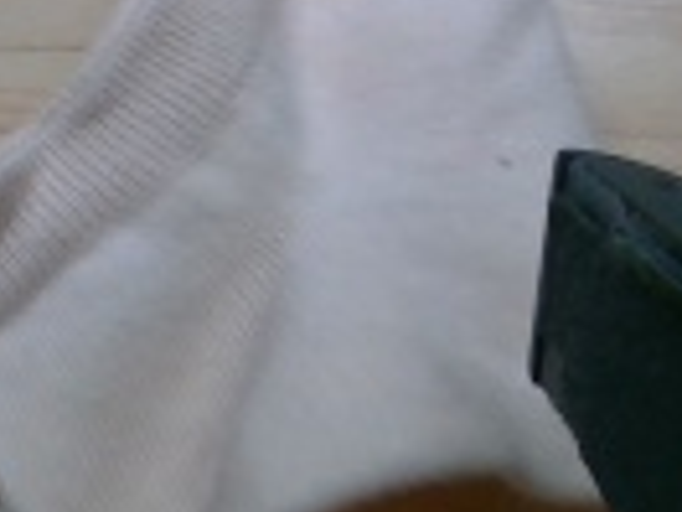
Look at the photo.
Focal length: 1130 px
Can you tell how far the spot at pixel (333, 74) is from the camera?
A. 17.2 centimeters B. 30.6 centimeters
A.
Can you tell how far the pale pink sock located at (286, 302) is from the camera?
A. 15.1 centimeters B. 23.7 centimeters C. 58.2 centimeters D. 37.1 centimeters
A.
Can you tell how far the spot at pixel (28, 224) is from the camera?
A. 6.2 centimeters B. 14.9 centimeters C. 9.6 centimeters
B.
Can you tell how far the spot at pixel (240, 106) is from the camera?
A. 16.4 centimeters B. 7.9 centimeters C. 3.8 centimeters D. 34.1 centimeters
A.
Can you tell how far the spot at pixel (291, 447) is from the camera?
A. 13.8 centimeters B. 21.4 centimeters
A.
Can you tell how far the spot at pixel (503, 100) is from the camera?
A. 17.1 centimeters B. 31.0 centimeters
A.
